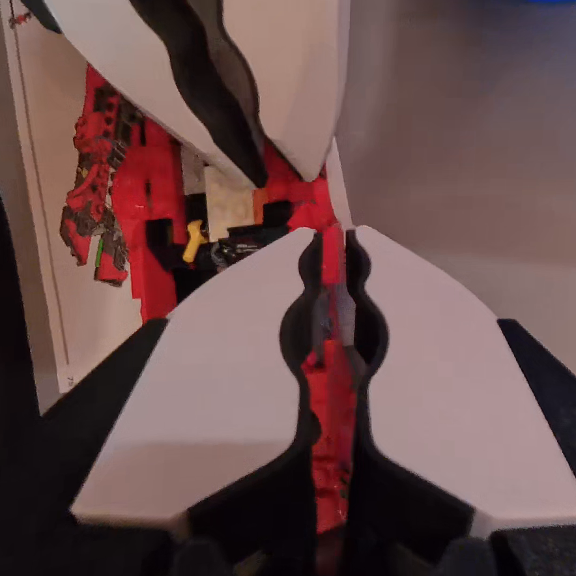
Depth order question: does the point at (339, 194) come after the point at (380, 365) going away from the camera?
yes
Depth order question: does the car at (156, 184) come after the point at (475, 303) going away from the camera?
yes
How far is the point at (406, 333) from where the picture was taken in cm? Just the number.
8.9
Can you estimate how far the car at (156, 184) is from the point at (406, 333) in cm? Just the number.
10.6
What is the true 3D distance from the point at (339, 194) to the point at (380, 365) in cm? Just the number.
7.8
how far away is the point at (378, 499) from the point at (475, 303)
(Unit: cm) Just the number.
4.2
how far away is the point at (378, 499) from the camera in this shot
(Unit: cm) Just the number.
7.3
